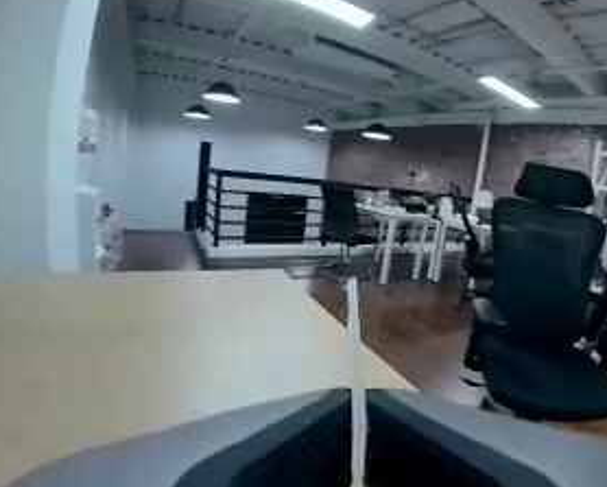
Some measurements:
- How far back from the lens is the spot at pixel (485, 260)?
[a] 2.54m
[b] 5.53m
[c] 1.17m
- a
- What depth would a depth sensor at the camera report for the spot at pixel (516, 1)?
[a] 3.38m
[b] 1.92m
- b
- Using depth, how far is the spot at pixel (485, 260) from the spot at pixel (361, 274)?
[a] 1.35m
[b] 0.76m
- a
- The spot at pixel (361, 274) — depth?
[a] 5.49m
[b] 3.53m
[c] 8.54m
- b
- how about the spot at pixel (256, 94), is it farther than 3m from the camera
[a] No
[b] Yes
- b
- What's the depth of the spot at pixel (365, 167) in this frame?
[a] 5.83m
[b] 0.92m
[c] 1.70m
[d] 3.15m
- a
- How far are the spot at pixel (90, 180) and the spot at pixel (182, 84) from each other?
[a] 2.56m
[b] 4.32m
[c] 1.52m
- b
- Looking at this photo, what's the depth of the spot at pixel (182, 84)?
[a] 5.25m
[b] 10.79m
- a
